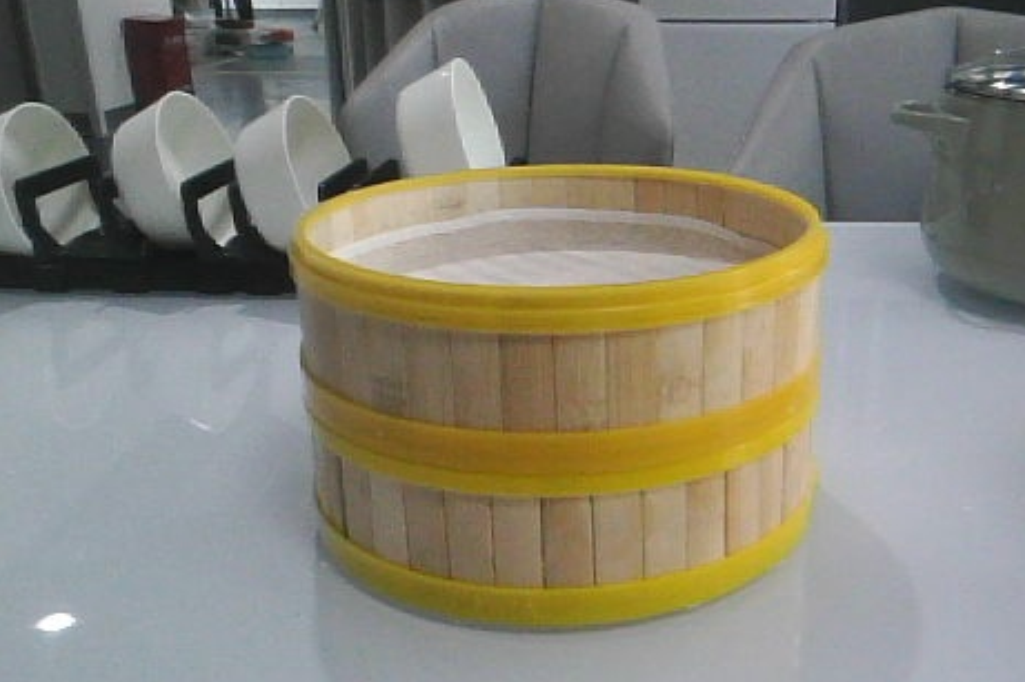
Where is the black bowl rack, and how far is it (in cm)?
(72, 243), 84.3 cm
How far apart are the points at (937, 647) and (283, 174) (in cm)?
54.1
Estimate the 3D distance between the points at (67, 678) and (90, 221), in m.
0.584
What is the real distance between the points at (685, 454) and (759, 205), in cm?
16.9
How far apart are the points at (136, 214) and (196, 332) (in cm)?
11.4
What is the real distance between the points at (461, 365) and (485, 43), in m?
1.337
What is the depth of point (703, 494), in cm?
39.8
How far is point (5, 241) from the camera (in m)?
0.763
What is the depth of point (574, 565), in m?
0.391
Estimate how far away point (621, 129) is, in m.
1.476
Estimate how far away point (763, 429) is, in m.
0.409
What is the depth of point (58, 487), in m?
0.513
